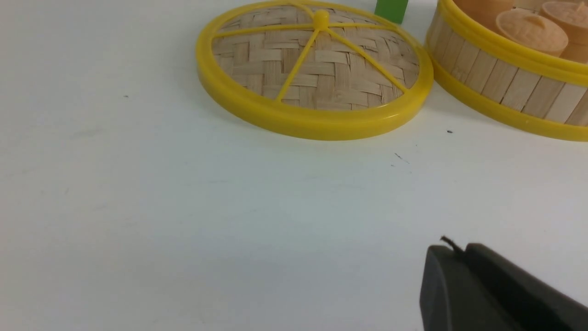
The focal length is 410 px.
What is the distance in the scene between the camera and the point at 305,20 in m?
0.387

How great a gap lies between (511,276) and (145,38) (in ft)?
1.327

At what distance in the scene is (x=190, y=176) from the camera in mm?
287

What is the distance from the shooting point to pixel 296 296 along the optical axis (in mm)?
229

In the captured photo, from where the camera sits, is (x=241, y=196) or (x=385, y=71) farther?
(x=385, y=71)

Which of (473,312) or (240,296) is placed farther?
(240,296)

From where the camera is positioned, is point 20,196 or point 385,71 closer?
point 20,196

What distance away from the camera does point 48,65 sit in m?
0.362

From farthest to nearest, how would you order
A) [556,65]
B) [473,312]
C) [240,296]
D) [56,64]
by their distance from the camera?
[56,64]
[556,65]
[240,296]
[473,312]

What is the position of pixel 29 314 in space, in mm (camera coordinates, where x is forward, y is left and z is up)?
(207, 133, -72)

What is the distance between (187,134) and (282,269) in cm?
13.7

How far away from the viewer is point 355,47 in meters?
0.366

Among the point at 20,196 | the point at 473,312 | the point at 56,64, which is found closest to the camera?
the point at 473,312

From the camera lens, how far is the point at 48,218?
25.0 cm

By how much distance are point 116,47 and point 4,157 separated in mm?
159

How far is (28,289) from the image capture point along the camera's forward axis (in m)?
0.217

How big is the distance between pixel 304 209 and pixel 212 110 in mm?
125

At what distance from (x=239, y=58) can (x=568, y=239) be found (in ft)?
0.924

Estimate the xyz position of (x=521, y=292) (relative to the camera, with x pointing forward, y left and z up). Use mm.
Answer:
(92, -50, -27)

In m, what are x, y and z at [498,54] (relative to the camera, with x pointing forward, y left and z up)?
(0.345, -0.168, 0.097)

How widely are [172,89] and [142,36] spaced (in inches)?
3.90

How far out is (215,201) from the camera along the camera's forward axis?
273 mm

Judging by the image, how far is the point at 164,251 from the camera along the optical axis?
0.242 metres
